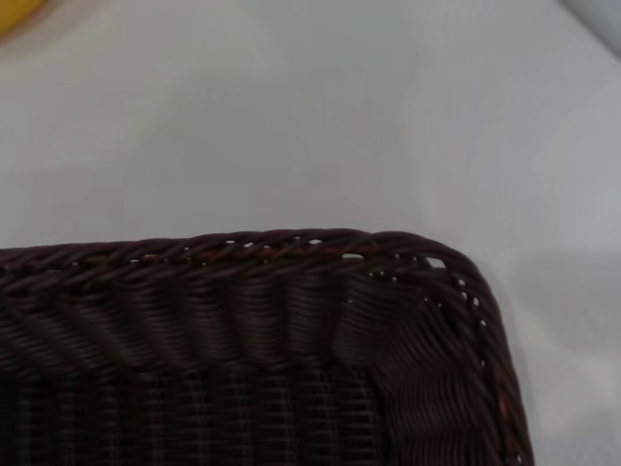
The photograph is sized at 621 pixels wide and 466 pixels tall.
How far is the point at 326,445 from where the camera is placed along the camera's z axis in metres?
0.296

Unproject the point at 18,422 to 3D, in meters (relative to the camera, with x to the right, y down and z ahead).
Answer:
(-0.150, 0.095, 0.298)

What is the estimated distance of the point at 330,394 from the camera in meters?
0.303

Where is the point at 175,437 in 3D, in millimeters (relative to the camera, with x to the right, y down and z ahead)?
(-71, 102, 296)

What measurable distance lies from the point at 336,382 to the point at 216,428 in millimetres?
64

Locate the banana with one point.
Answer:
[15,11]

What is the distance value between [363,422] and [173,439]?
96 mm

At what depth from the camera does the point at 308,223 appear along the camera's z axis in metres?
0.323

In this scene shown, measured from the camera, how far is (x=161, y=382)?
0.995 feet

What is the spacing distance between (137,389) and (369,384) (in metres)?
0.119

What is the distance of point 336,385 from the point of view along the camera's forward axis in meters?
0.304

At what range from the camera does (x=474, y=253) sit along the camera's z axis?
1.051 ft

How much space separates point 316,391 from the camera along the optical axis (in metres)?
0.303

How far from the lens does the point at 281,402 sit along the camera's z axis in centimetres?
30.1
